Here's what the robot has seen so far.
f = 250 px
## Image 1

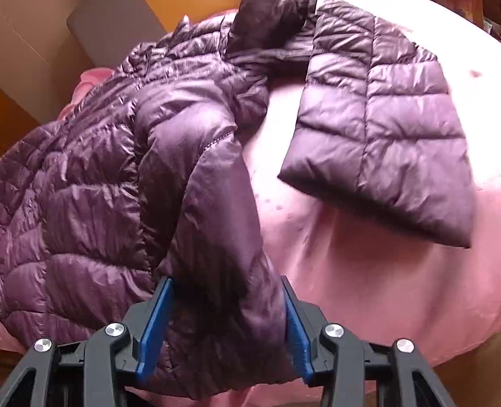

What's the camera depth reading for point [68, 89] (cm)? ~113.9 cm
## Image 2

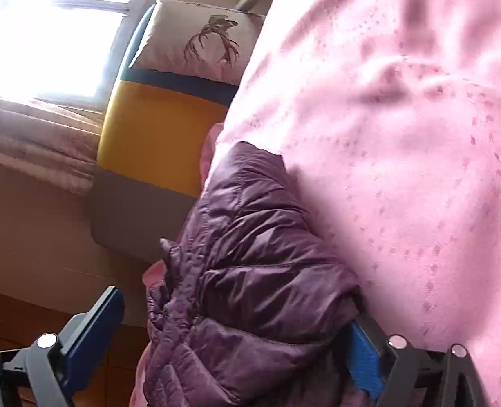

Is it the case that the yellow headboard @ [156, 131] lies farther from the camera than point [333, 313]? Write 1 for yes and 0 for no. 1
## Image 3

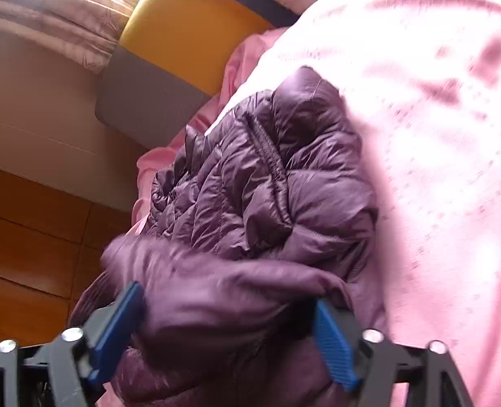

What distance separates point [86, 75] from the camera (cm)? ~98.9 cm
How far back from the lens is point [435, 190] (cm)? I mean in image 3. ~10.9 cm
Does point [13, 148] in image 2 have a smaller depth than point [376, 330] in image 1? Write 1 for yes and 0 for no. 0
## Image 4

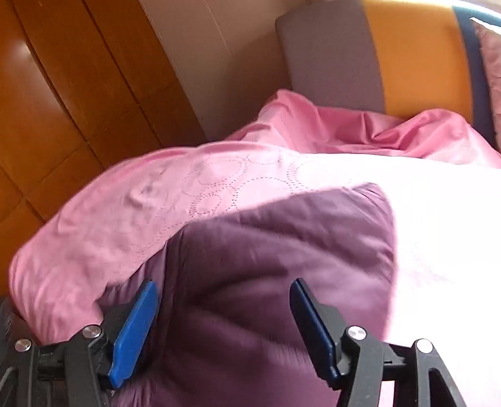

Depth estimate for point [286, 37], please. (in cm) ~78.3 cm
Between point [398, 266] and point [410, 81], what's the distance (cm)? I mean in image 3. ~12.4 cm
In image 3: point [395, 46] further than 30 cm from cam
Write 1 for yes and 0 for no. 0
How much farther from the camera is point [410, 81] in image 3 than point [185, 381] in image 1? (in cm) 3.7 cm
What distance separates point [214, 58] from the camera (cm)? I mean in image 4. ~116.9 cm
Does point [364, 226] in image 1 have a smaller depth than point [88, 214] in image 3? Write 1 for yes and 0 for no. 1
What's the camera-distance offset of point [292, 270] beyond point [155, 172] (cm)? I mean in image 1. ~3.3 cm
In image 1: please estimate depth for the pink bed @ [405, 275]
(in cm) ~12.8 cm
